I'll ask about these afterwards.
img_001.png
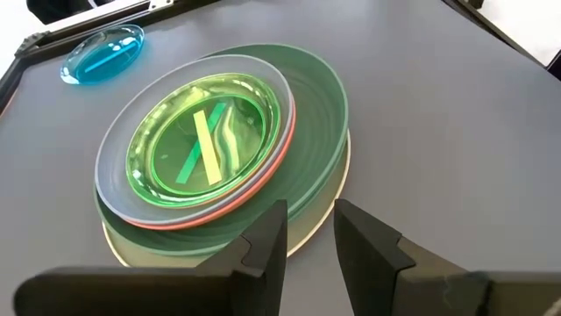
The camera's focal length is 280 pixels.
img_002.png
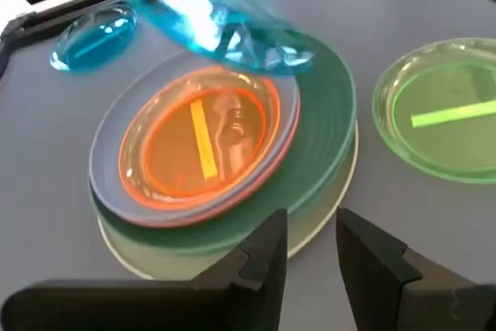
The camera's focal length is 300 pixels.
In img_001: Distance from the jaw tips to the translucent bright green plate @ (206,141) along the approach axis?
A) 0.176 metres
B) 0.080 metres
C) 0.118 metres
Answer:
A
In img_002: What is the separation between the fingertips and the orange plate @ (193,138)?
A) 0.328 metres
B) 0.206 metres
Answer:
B
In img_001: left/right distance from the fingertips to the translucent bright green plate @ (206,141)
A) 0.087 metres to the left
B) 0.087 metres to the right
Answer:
A
